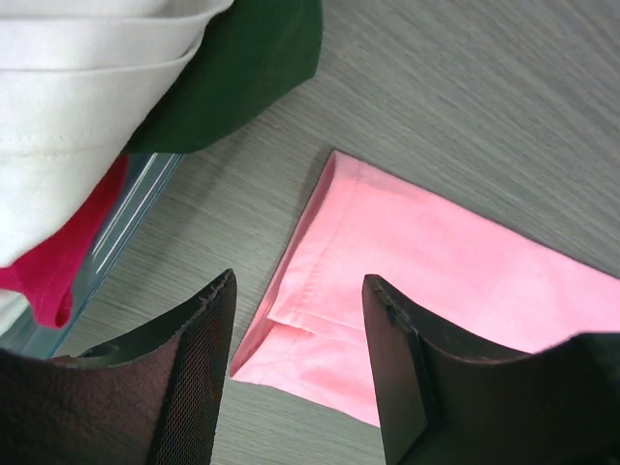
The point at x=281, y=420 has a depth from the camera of 29.6 cm.
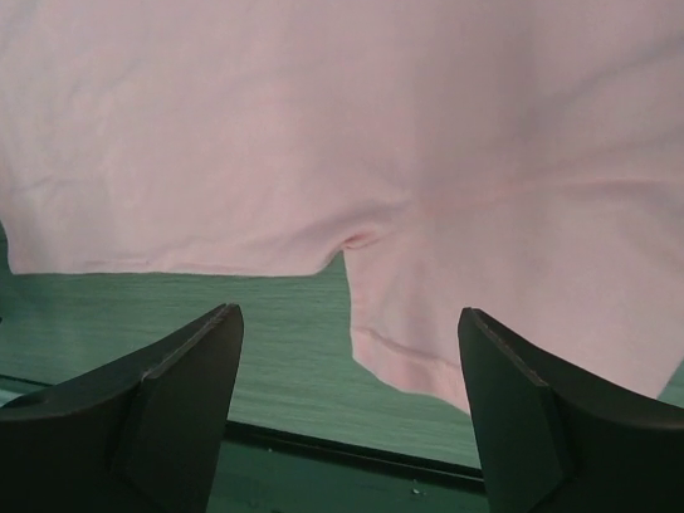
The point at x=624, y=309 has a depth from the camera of 23.4 cm.
